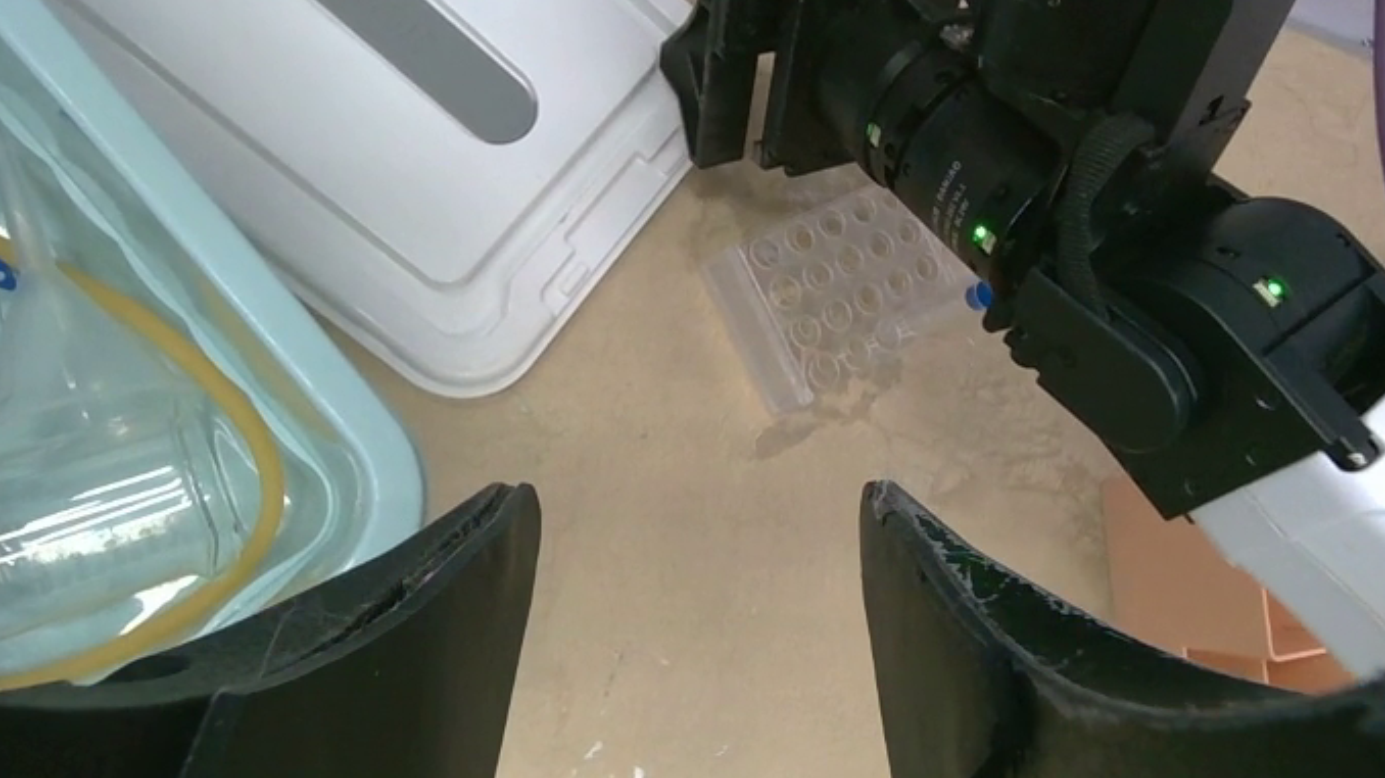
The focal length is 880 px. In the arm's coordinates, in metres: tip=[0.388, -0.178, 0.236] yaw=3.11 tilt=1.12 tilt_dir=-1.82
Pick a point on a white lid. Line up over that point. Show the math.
White lid: pixel (348, 13)
Where the gripper would land: (489, 539)
Error right in the image ~ -0.072 m
Error up in the image ~ 0.199 m
Image right, in the arm's axes = (cos(yaw), sin(yaw)) = (cos(3.11), sin(3.11)) = (-1.000, 0.032)
Image up, in the arm's axes = (-sin(yaw), cos(yaw)) = (-0.032, -1.000)
Move = error right * image right + error up * image up = -0.072 * (-1.000, 0.032) + 0.199 * (-0.032, -1.000) = (0.066, -0.201) m
Goal = tip + move = (0.388, -0.178) + (0.066, -0.201) = (0.454, -0.379) m
Length of the move = sqrt(0.066**2 + (-0.201)**2) = 0.212 m
Lined up already (within 0.02 m)? 0.212 >= 0.02, so no
